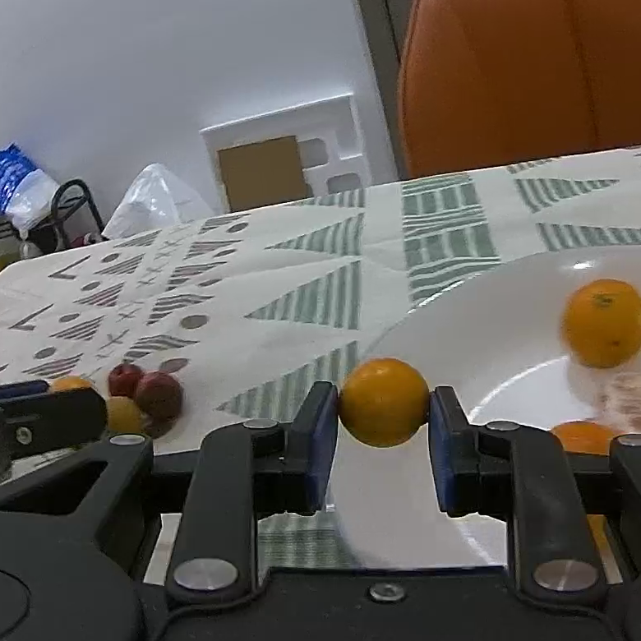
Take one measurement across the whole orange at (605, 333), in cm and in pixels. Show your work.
Real size ≈ 3.9 cm
Edge pixels: (605, 278), (605, 369)
Size in the image = 369 − 278 = 91 px
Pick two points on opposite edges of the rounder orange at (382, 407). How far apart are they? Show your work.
Real size ≈ 2.1 cm
Edge pixels: (377, 447), (389, 358)
Size in the image = √((389 − 377)² + (447 − 358)²) = 90 px
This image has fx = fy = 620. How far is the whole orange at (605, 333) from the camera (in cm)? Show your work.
Distance from the camera = focal length × real size ÷ size in the image = 620 × 3.9 ÷ 91 = 26.6 cm
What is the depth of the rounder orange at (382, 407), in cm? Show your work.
Distance from the camera = focal length × real size ÷ size in the image = 620 × 2.1 ÷ 90 = 14.5 cm
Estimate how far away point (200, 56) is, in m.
1.666
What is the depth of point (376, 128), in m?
1.732
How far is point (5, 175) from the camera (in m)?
1.719
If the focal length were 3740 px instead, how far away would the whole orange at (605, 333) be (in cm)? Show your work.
Distance from the camera = focal length × real size ÷ size in the image = 3740 × 3.9 ÷ 91 = 160.3 cm
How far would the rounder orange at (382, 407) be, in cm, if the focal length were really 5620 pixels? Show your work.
Distance from the camera = focal length × real size ÷ size in the image = 5620 × 2.1 ÷ 90 = 131.1 cm
